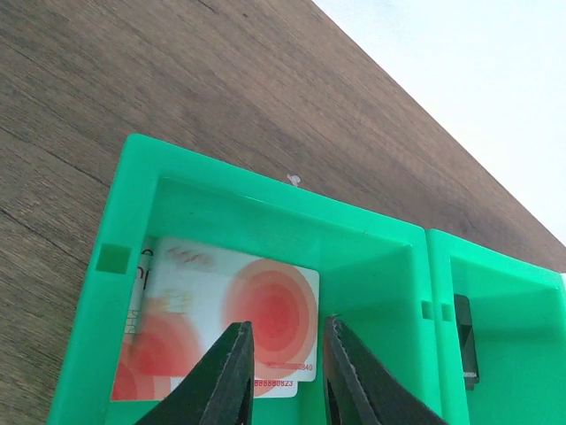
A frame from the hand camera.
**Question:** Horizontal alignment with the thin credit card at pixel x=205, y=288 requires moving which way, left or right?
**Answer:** left

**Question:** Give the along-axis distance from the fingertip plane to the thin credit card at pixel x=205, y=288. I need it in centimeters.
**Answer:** approximately 5.1 cm

